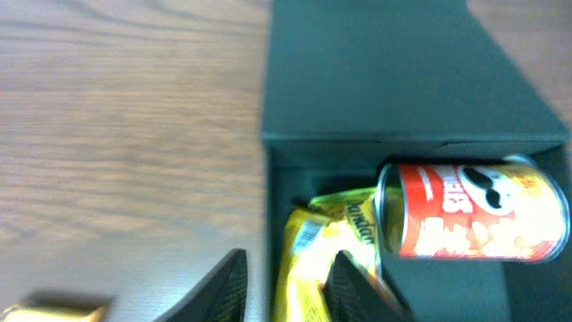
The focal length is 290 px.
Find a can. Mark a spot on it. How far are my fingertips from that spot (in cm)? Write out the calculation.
Where the fingertips would meet: pixel (285, 264), depth ≈ 9.5 cm
Can: pixel (461, 211), depth ≈ 18.4 cm
Forward = object depth − fingertip depth = 18.4 − 9.5 = 8.9 cm
Right of the fingertips ≈ 11.2 cm
Down from the fingertips ≈ -0.2 cm
Total distance = √(forward² + right² + down²) = √(8.9² + 11.2² + (-0.2)²) = 14.3 cm
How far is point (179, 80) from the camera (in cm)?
28.4
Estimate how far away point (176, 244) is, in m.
0.251
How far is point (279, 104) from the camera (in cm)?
20.2
